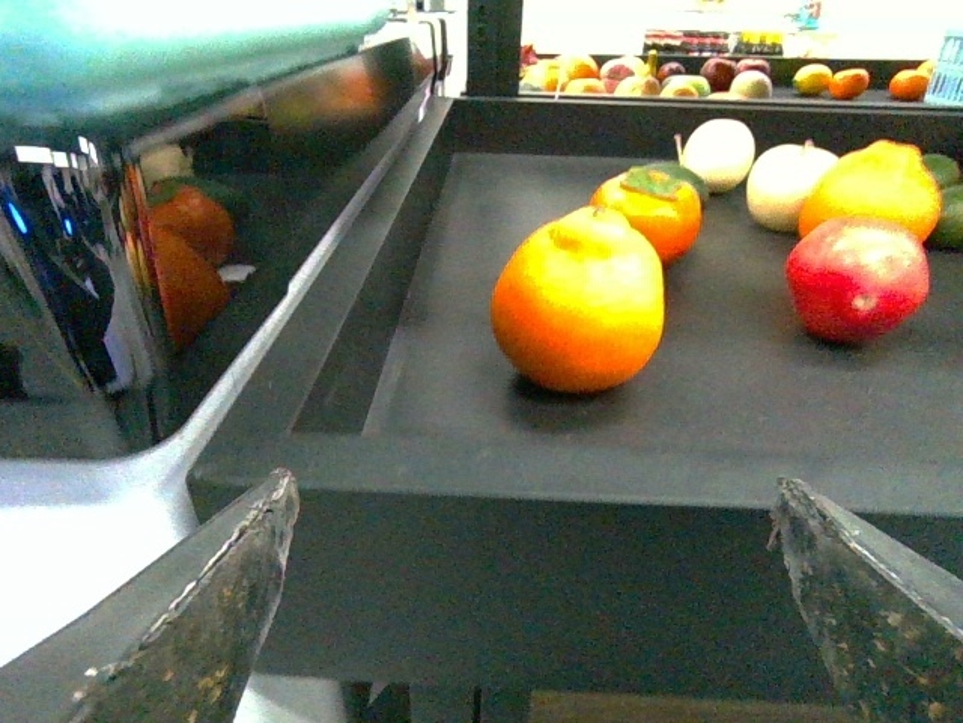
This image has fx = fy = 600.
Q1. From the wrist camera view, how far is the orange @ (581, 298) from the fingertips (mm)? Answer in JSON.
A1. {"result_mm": 182}

